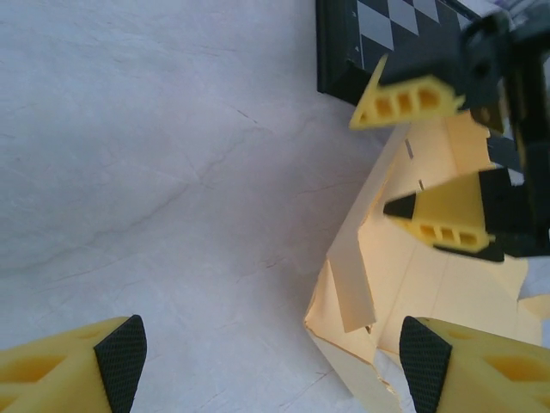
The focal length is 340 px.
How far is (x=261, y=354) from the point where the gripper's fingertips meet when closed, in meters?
0.127

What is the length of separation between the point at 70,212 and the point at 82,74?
89 mm

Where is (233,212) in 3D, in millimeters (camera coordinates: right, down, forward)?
(-25, 4, 227)

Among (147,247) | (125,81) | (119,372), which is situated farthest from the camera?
(125,81)

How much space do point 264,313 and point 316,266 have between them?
5.4 cm

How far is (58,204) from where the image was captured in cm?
18.0

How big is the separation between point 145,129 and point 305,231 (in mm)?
131

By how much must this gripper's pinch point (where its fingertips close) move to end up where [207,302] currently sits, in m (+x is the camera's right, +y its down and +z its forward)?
(-0.038, 0.021, 0.109)

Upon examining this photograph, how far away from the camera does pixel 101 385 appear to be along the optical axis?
71mm

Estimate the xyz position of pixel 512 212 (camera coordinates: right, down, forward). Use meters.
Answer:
(0.131, 0.002, 0.181)

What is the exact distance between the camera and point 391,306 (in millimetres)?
264

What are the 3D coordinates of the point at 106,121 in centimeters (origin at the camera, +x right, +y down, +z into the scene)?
(-10.0, -5.3, 20.6)

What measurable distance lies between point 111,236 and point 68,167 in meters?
0.046

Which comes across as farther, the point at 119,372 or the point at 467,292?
the point at 467,292

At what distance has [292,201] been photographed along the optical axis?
25.3 centimetres

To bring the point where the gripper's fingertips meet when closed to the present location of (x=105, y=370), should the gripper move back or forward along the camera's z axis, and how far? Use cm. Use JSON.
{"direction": "back", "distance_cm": 2.0}

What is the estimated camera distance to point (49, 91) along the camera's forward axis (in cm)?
19.5

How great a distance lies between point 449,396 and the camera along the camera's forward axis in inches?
2.74

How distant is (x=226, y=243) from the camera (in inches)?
8.59

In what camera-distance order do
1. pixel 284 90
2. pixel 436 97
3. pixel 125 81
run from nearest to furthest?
1. pixel 436 97
2. pixel 125 81
3. pixel 284 90

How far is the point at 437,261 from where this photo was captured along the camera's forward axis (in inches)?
12.13

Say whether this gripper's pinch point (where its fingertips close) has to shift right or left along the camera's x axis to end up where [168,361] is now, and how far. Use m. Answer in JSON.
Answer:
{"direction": "left", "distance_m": 0.056}

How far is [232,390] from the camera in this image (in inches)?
7.59

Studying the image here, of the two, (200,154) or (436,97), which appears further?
(200,154)

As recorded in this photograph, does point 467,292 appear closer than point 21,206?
No

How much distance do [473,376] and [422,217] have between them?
15.9cm

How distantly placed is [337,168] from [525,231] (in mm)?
145
